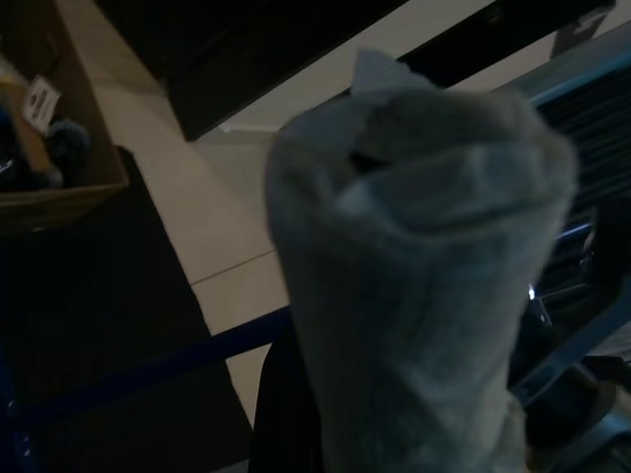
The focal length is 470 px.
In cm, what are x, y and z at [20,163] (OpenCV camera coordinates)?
(-41.5, -10.3, 65.4)

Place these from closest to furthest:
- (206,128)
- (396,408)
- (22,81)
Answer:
(396,408), (22,81), (206,128)

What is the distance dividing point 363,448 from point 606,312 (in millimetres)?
167

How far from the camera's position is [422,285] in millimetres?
87

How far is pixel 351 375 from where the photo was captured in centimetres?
6.9

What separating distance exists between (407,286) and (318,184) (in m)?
0.034

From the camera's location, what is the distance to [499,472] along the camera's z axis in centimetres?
7.6

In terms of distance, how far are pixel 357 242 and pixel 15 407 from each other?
2.023 ft

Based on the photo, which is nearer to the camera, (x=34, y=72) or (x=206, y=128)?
(x=34, y=72)

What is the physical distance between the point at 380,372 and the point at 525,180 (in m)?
0.046

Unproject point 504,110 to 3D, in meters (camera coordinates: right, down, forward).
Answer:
(0.036, -0.024, 0.086)

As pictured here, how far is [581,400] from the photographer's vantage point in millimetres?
216

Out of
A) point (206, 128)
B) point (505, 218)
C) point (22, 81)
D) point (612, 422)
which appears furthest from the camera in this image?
point (206, 128)

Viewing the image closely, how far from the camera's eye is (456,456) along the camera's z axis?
0.071 metres

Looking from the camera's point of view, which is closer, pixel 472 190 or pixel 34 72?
pixel 472 190

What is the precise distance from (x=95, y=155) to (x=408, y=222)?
2.470 feet

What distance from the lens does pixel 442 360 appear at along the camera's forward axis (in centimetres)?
7.5

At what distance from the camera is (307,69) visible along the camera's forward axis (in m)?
1.007

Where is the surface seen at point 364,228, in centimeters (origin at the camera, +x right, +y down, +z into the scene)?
(0.9, -0.2, 8.7)

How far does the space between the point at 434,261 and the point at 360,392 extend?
0.095 ft

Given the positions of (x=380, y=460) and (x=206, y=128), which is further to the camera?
(x=206, y=128)

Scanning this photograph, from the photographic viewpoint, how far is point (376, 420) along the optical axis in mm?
70

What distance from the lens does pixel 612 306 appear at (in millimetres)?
192
